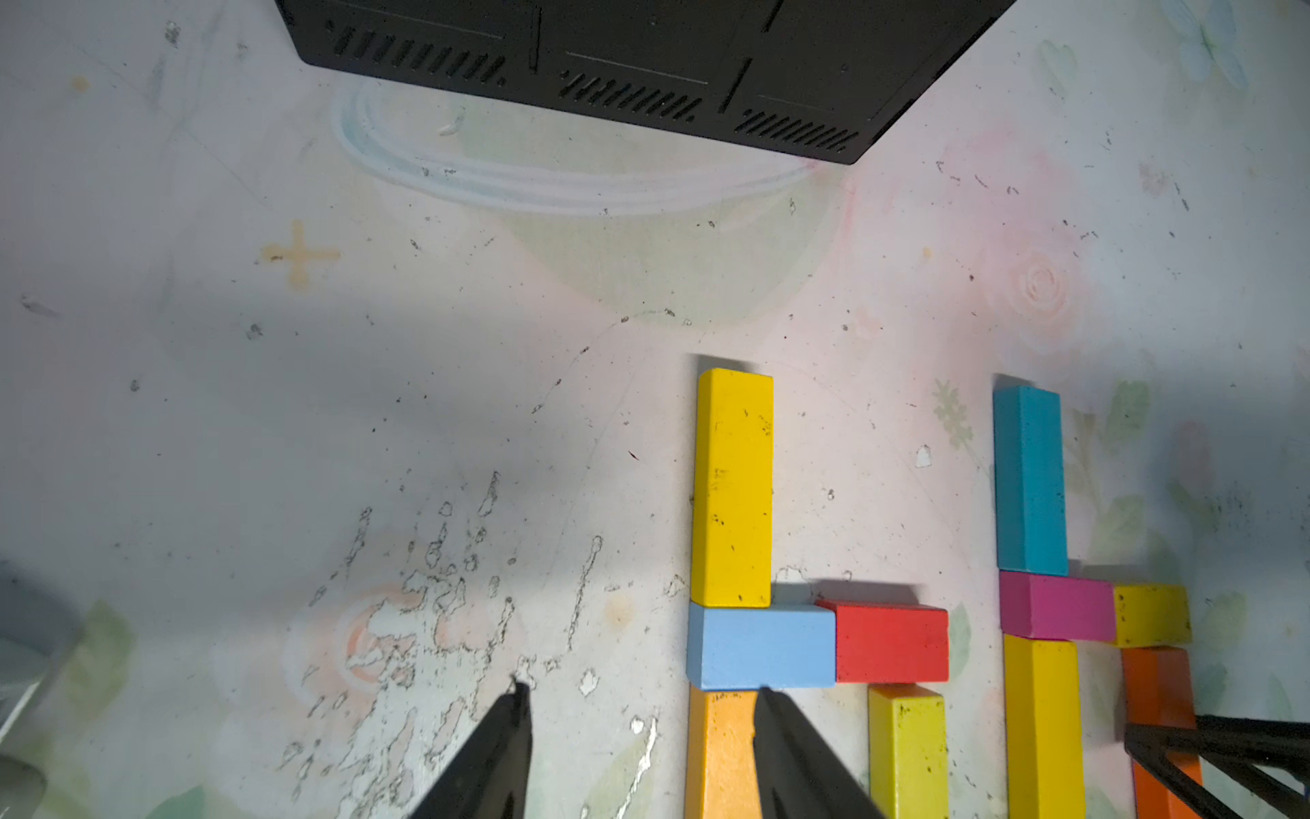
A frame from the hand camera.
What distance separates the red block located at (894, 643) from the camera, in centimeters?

19.9 cm

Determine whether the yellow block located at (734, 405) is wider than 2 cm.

yes

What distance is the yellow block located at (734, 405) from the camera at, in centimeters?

19.1 cm

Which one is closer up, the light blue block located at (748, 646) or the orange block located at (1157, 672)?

the light blue block

